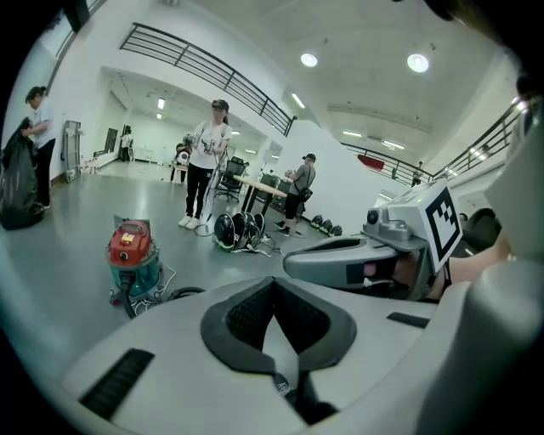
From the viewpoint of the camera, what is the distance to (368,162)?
4616 millimetres

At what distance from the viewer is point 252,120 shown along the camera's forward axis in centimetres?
378.3

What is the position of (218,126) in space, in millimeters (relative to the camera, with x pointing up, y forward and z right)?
(1030, 1255, -616)

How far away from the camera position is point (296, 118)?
16.345ft

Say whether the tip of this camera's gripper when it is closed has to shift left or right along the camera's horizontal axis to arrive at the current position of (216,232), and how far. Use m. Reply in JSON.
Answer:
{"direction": "left", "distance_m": 0.615}

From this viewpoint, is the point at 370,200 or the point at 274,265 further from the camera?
the point at 370,200

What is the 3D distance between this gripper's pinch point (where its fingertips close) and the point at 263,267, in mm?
1412

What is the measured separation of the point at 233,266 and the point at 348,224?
146.85 inches

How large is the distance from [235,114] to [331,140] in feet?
10.929

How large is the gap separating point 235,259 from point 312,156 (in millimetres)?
2244

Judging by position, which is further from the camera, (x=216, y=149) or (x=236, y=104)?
(x=236, y=104)

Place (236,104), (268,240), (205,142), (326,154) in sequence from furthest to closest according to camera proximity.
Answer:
1. (326,154)
2. (236,104)
3. (268,240)
4. (205,142)

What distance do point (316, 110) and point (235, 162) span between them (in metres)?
5.638

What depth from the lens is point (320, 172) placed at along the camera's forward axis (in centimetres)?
418.8

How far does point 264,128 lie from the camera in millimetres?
4278

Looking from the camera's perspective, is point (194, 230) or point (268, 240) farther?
point (268, 240)

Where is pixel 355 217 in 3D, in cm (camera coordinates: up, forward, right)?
(-10.1, 359.0, 260.5)

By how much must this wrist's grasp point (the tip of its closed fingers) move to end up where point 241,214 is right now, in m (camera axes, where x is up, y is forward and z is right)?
(0.056, 1.380, -0.364)

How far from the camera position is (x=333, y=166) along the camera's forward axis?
3.961 metres

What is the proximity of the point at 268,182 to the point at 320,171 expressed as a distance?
75.91 inches

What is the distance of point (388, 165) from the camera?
4.163 metres

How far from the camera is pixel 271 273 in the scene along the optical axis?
4.411 feet

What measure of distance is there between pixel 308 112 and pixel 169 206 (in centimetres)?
739.5

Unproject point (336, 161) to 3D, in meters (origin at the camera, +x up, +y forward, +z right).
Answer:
(1.829, 3.914, 2.176)

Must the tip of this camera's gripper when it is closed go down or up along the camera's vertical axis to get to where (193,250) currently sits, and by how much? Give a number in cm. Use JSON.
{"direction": "down", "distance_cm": 32.1}

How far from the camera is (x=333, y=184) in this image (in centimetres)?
396.4

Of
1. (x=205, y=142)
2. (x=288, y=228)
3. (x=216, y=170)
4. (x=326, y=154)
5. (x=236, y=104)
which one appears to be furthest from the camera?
(x=326, y=154)
